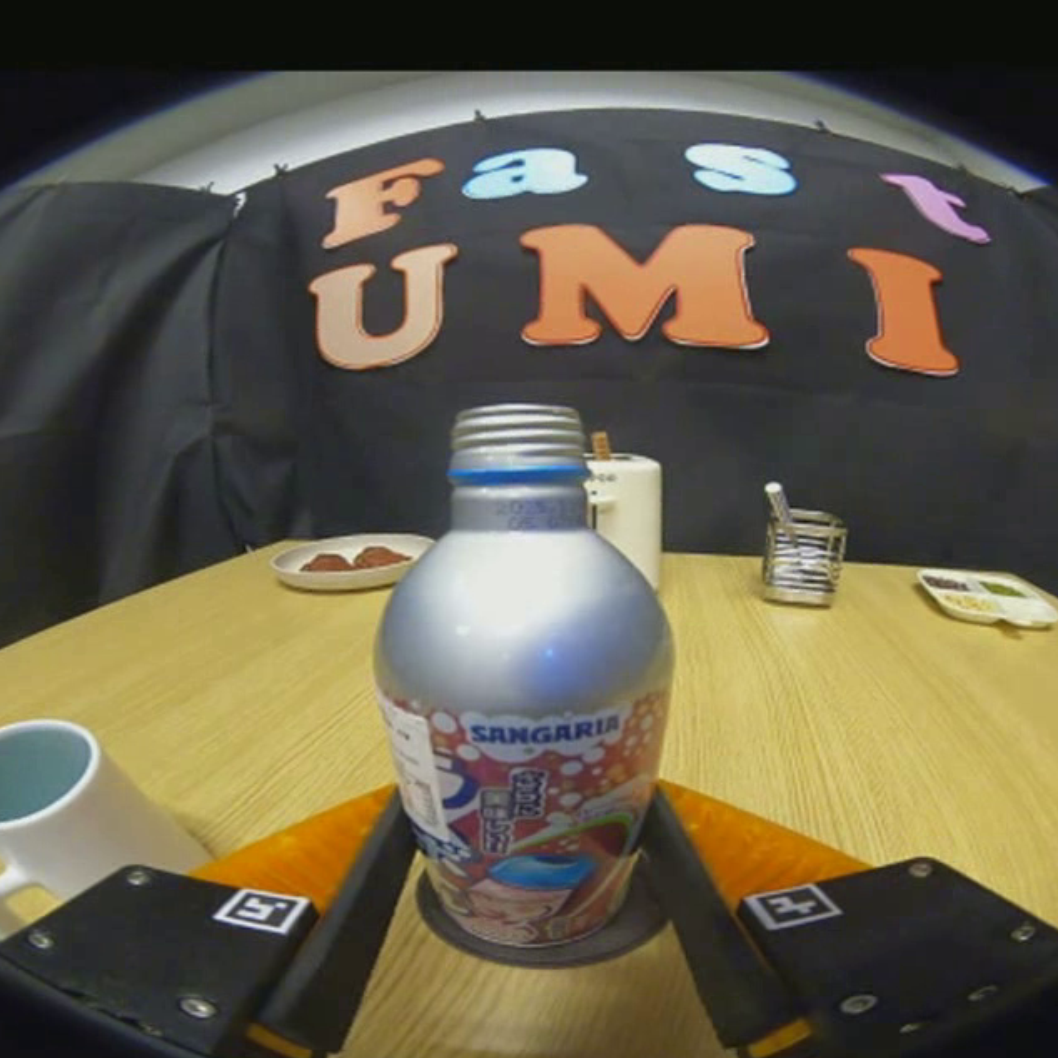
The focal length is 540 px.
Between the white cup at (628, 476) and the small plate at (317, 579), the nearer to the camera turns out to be the white cup.
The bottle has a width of 0.062 m.
